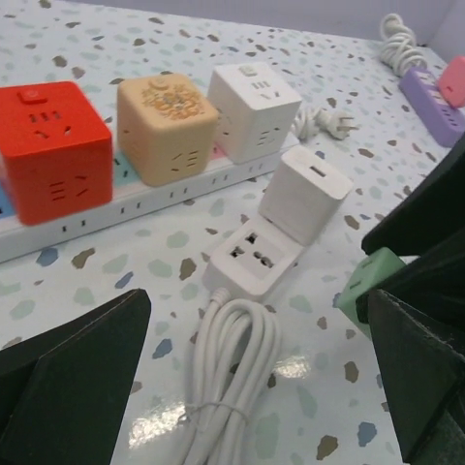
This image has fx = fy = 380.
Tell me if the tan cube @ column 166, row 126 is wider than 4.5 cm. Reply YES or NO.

YES.

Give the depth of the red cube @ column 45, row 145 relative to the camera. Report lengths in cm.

20.5

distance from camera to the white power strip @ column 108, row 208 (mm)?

272

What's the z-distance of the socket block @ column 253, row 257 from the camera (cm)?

27.9

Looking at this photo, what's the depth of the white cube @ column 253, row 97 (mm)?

301

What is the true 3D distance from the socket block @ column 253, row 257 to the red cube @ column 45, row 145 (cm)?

14.7

